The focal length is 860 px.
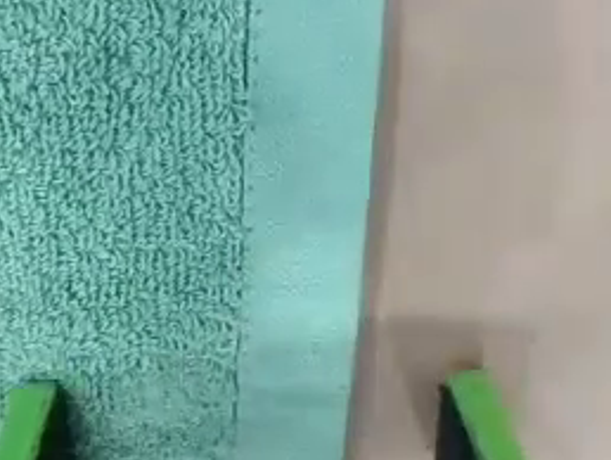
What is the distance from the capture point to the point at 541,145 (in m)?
0.133

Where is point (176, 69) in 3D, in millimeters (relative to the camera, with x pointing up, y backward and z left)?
(24, -125, 19)

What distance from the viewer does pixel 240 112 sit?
0.420ft

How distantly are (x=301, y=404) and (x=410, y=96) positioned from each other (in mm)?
58

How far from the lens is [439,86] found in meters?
0.128

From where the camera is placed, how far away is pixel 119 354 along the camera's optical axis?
145mm

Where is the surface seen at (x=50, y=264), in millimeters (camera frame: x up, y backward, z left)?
(-6, -137, 42)

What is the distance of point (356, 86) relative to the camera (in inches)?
5.00

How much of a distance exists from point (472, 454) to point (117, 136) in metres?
0.072

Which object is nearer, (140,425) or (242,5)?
(242,5)

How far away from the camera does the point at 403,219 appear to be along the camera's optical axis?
137 mm

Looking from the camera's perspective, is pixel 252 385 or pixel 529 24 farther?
pixel 252 385

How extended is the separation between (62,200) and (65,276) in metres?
0.014

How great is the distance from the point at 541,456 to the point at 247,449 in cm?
5.7

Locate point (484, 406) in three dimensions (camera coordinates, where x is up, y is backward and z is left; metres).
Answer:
(-0.028, -0.131, -0.028)

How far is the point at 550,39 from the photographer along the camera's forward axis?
0.126 meters

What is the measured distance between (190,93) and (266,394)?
0.182ft

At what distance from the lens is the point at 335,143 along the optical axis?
0.131 m

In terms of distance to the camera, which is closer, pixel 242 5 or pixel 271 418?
pixel 242 5

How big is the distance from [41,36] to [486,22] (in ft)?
0.219

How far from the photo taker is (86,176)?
13.1 centimetres
